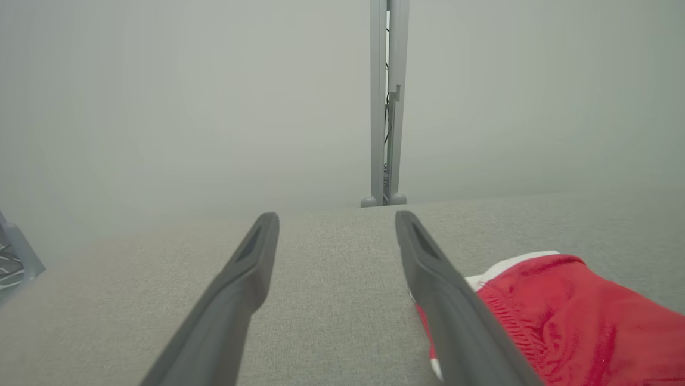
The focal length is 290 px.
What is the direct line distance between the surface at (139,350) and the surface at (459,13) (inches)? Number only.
28.7
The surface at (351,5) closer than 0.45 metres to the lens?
no
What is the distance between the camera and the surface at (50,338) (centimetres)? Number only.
25.5
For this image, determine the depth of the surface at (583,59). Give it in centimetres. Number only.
61.9
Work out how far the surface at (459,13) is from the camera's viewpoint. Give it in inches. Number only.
22.9
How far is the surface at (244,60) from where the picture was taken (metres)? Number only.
0.594
